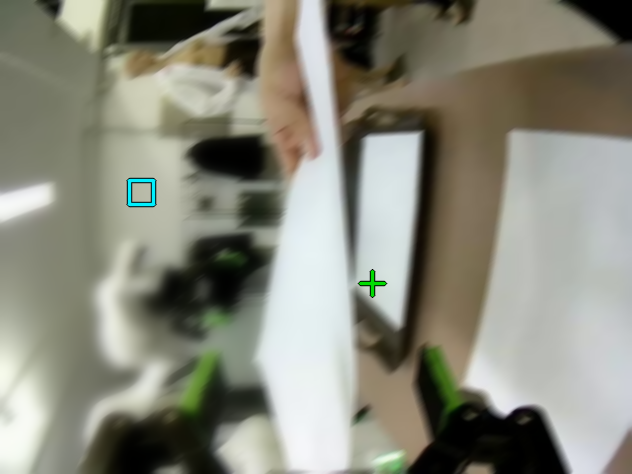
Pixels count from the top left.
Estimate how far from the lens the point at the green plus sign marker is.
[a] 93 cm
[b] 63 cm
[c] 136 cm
[b] 63 cm
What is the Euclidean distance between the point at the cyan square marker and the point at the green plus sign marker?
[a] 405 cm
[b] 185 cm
[a] 405 cm
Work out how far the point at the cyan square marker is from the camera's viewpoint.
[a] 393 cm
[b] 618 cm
[a] 393 cm
